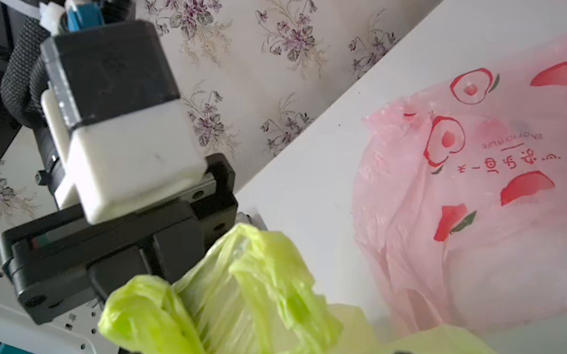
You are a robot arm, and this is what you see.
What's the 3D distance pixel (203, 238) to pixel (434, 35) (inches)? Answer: 25 inches.
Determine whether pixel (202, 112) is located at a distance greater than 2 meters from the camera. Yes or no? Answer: No.
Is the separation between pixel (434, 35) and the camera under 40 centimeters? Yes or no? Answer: No.
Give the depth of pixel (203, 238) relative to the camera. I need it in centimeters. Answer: 18 centimeters.
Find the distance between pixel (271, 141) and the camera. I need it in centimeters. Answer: 82 centimeters.
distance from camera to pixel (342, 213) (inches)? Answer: 23 inches.
